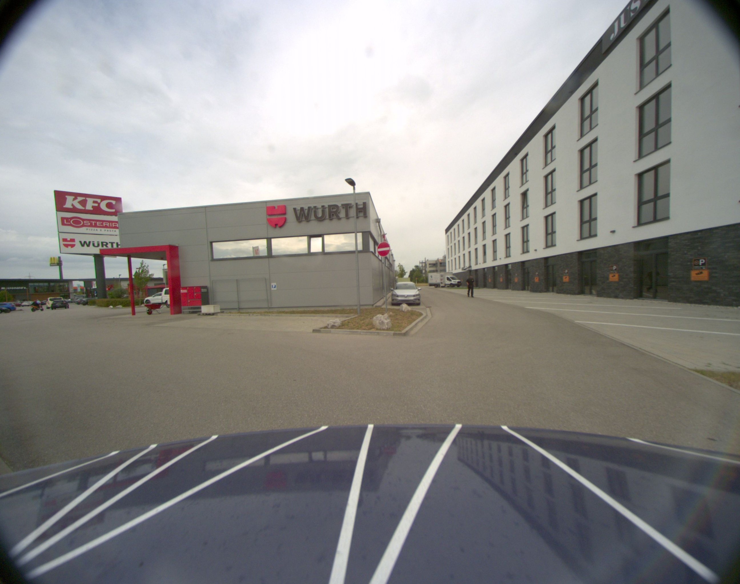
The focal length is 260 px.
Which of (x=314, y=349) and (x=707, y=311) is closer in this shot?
(x=314, y=349)

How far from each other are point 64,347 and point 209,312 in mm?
6336

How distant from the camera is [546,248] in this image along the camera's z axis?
20886 mm

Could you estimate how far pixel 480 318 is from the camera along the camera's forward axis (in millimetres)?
10765

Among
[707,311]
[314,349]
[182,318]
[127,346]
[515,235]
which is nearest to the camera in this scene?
[314,349]

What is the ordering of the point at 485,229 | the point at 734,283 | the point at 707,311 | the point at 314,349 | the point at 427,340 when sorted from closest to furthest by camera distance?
1. the point at 314,349
2. the point at 427,340
3. the point at 734,283
4. the point at 707,311
5. the point at 485,229

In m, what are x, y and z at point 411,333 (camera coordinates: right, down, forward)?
(1.21, 1.18, 7.87)

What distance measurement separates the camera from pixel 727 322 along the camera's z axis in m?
7.49

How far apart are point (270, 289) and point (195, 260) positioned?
527cm

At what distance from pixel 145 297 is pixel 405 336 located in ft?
152

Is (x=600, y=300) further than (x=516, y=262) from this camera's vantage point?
No

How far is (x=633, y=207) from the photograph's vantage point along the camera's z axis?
12774 millimetres

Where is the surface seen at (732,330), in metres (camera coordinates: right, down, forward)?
(9.23, 0.90, 6.64)

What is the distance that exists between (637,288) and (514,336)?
11033 mm

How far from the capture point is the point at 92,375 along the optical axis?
555 centimetres

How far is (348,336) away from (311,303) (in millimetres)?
8479

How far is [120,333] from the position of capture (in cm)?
1083

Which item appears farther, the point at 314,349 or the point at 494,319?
the point at 494,319

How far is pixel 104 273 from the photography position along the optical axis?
47.6m

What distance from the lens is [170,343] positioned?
8.31 metres

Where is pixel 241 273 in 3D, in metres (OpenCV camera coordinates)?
(-8.04, -1.33, 16.02)

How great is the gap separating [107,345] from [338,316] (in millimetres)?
7899

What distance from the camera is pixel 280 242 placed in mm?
15633
